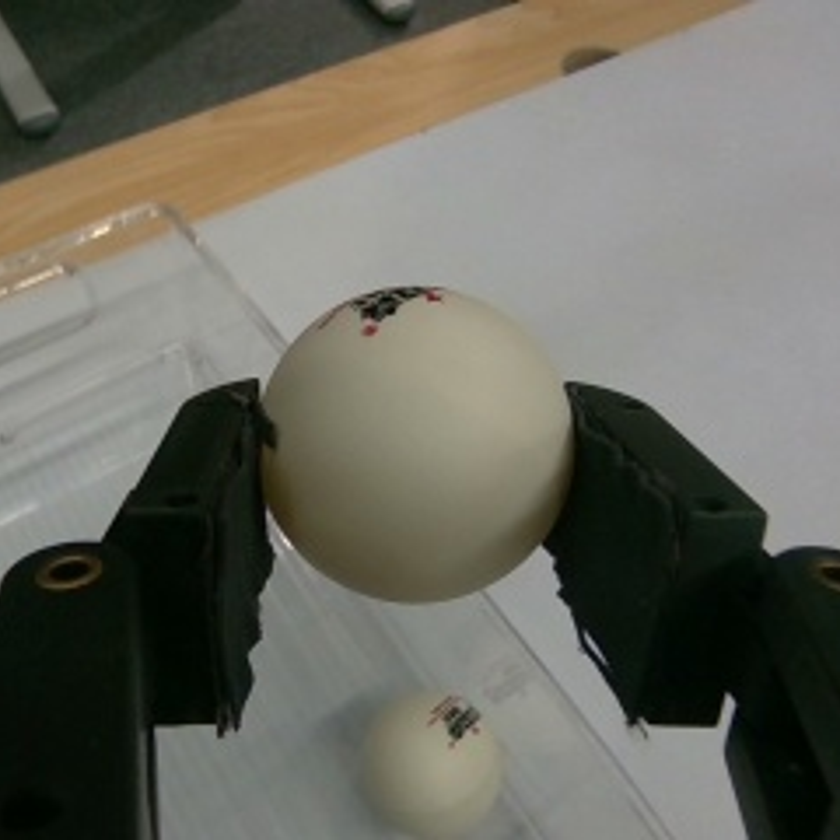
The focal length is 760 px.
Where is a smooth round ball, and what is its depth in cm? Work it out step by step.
Pixel: (435, 757)
Edge pixels: (365, 766), (502, 766)
Size in pixels = 502 - 365 = 137 px
True size ≈ 3.8 cm
Depth = focal length · true size / size in pixels = 760 · 3.8 / 137 = 21.1 cm
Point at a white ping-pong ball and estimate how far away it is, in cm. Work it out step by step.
Pixel: (351, 481)
Edge pixels: (274, 444), (568, 444)
Size in pixels = 568 - 274 = 294 px
True size ≈ 3.6 cm
Depth = focal length · true size / size in pixels = 760 · 3.6 / 294 = 9.3 cm
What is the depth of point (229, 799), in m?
0.236
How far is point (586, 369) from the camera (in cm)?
32.8
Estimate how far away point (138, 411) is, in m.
0.306
